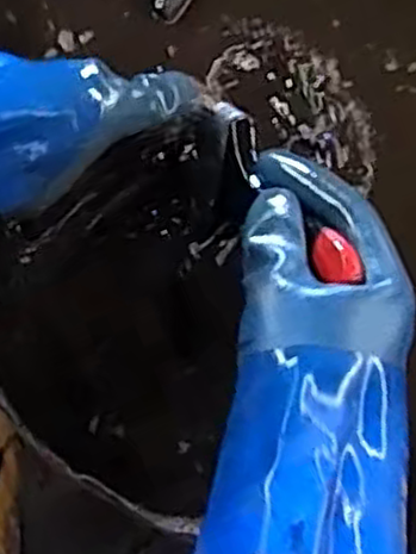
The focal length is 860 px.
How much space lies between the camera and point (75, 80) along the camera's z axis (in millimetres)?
433

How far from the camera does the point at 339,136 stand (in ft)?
1.72

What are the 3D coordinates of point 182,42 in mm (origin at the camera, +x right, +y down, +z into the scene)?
(-16, -148, 539)

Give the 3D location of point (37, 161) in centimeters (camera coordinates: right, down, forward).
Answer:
(-8.3, -5.6, 41.4)

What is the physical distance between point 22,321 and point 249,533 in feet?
0.74

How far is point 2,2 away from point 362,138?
245 millimetres

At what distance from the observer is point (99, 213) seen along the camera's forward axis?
503 mm

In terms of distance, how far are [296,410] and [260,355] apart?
0.106ft

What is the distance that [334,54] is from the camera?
54.4 cm

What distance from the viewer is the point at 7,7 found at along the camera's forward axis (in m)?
0.55

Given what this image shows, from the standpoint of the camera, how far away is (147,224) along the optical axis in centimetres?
50.5

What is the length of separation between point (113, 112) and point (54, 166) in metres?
0.04

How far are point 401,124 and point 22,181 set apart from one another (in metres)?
0.25

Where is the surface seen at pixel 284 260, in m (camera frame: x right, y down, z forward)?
(0.034, -0.007, 0.378)

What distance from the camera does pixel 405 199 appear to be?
545 millimetres

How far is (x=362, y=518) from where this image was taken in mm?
326

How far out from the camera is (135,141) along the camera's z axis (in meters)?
0.51

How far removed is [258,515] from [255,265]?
11.7 cm
